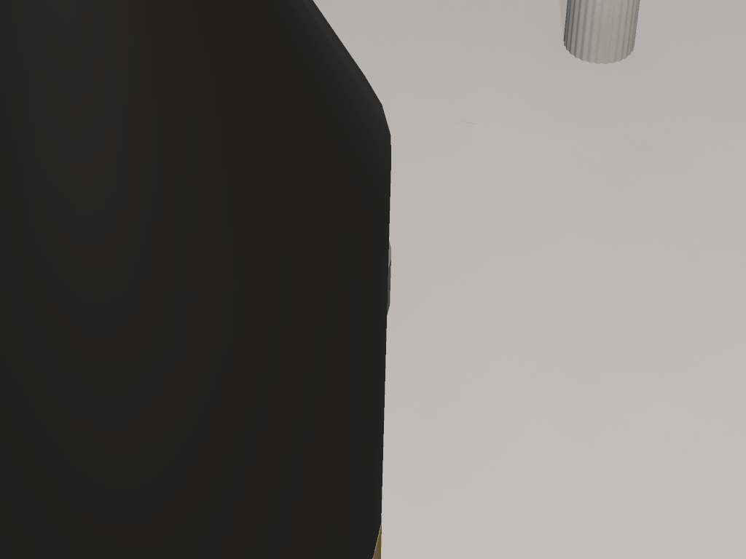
From where the picture was taken, the surface at [610, 49] is about 27.5 inches away.
The surface at [610, 9] appears at a camera distance of 27.1 inches.
By my estimate, the surface at [388, 296] is 23.7 inches from the camera.
The camera's distance to the surface at [331, 336] comes out to 11.0 inches.
The z-distance from the camera to the surface at [562, 394] is 22.9 inches.
Depth comparison of the surface at [589, 15] and the surface at [342, 508]: the farther is the surface at [589, 15].
